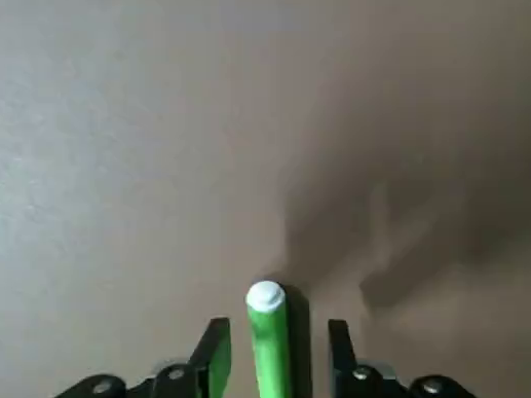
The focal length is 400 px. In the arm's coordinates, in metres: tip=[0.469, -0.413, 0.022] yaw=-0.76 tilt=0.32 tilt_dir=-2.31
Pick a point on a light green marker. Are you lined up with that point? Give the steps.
Light green marker: pixel (272, 360)
Where the gripper would land: (281, 326)
Offset right in the image ~ -0.004 m
Offset up in the image ~ -0.018 m
Image right, in the arm's axes = (cos(yaw), sin(yaw)) = (cos(-0.76), sin(-0.76)) = (0.725, -0.689)
Image up, in the arm's axes = (-sin(yaw), cos(yaw)) = (0.689, 0.725)
Move = offset right * image right + offset up * image up = -0.004 * (0.725, -0.689) + (-0.018) * (0.689, 0.725) = (-0.015, -0.010) m
Goal = tip + move = (0.469, -0.413) + (-0.015, -0.010) = (0.454, -0.423) m
Distance to move = sqrt((-0.015)**2 + (-0.010)**2) = 0.018 m
Lined up (within 0.02 m)? 0.018 < 0.02, so yes
